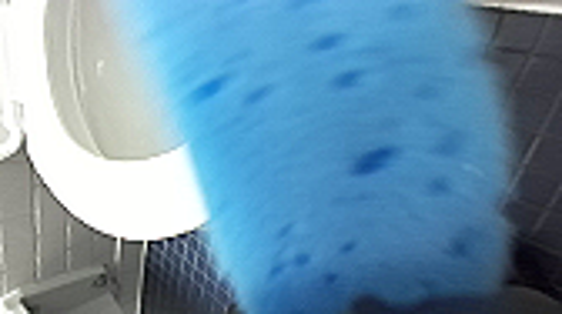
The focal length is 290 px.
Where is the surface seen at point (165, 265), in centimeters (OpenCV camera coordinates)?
(-40.2, 39.7, 109.0)

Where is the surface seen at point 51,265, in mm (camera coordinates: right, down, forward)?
(-669, 321, 877)

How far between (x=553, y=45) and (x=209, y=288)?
1.00m

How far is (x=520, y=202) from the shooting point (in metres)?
0.46

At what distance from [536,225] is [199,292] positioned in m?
0.92

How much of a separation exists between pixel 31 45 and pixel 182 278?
870mm

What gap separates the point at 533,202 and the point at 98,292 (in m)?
1.22

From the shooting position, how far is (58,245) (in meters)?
0.88

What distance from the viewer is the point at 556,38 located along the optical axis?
0.40 m

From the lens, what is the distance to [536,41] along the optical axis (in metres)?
0.41

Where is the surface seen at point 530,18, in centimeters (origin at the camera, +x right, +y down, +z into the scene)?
(36.8, -20.3, 41.4)

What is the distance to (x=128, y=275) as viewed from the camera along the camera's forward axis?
3.737 feet

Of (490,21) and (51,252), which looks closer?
(490,21)

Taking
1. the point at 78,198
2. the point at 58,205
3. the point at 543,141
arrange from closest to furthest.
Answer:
the point at 78,198
the point at 543,141
the point at 58,205

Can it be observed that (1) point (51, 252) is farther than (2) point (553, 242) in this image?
Yes

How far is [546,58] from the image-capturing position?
0.41 m

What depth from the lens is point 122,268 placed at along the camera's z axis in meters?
1.10

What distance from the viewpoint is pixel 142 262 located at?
1.17 metres

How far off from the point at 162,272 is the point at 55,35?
95.1 centimetres

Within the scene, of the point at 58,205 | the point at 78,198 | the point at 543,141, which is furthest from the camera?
the point at 58,205

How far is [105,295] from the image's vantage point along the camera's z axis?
3.394ft

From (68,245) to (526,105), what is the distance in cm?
117.0

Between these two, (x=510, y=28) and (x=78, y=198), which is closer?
(x=78, y=198)
